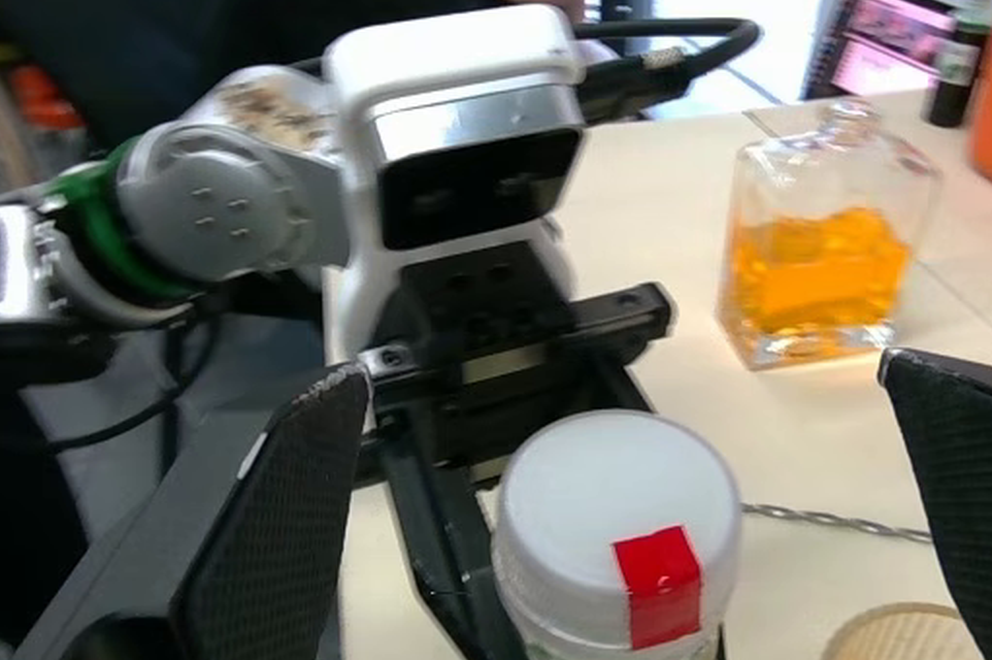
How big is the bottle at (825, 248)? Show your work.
Physical size: about 14.2 cm
Opposite edges: (809, 360), (848, 99)
Size in pixels = sqrt((848 - 809)^2 + (360 - 99)^2) = 264 px
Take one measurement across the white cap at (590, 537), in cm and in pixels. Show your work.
Physical size: about 3.3 cm
Opposite edges: (498, 524), (736, 558)
Size in pixels = sqrt((736 - 498)^2 + (558 - 524)^2) = 240 px
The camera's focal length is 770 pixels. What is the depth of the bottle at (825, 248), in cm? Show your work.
Distance from the camera = focal length * physical size / size in pixels = 770 * 14.2 / 264 = 41.4 cm
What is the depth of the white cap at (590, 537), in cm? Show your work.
Distance from the camera = focal length * physical size / size in pixels = 770 * 3.3 / 240 = 10.6 cm
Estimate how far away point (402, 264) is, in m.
0.180
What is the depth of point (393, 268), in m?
0.181
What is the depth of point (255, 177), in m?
0.240
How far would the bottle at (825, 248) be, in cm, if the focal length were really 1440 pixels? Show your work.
Distance from the camera = focal length * physical size / size in pixels = 1440 * 14.2 / 264 = 77.5 cm
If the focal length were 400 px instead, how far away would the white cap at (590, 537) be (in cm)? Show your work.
Distance from the camera = focal length * physical size / size in pixels = 400 * 3.3 / 240 = 5.5 cm
